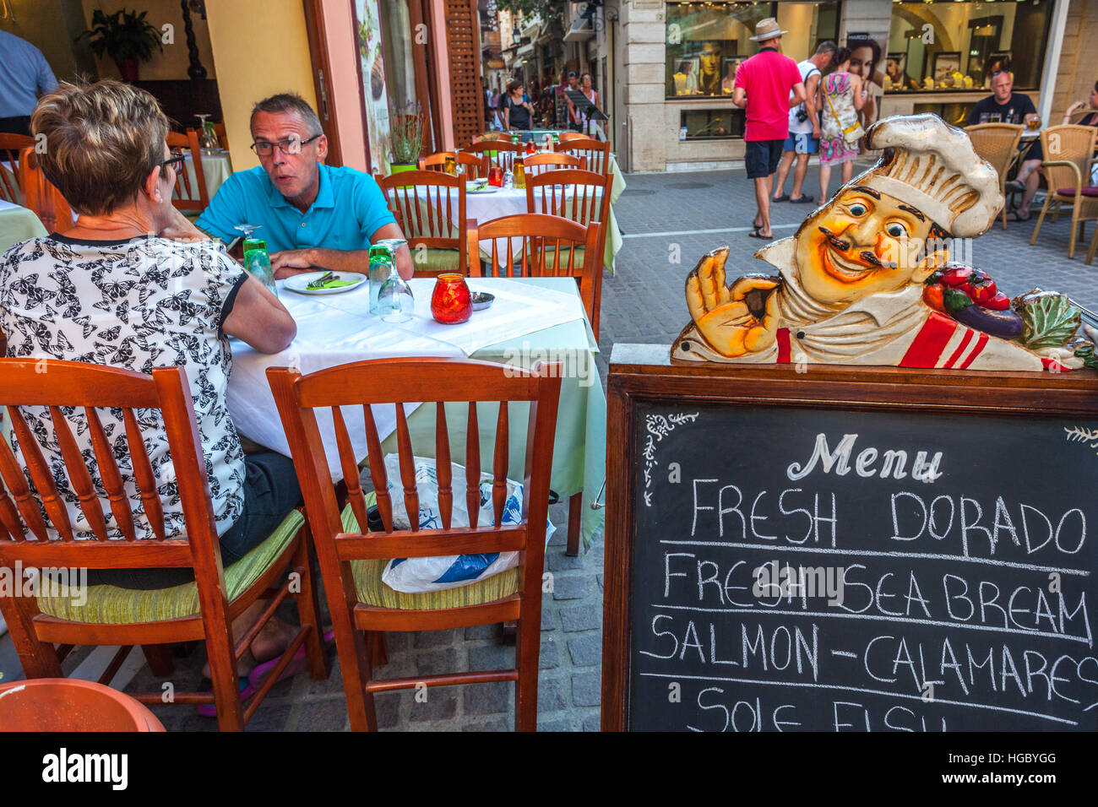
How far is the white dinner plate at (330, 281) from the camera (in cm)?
260.5
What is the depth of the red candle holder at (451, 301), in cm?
212.1
